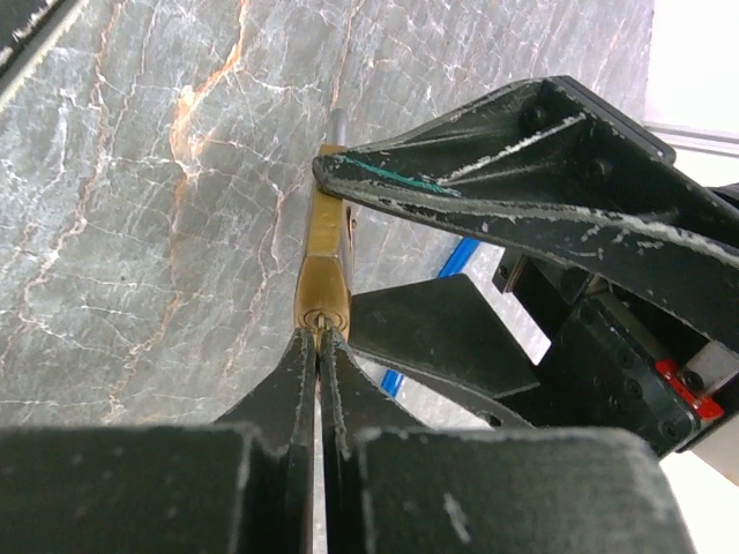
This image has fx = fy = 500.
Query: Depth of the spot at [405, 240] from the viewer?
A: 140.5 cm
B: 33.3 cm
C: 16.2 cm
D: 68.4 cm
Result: B
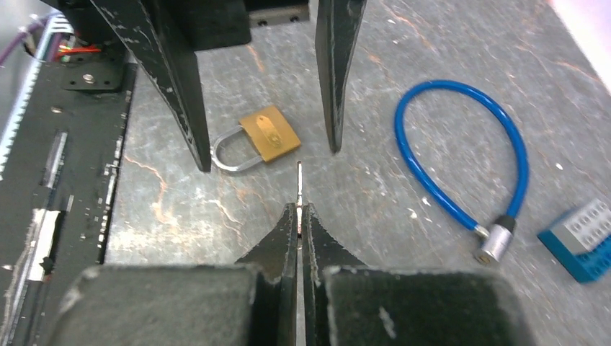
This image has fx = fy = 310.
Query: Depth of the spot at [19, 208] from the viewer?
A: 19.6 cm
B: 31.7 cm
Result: B
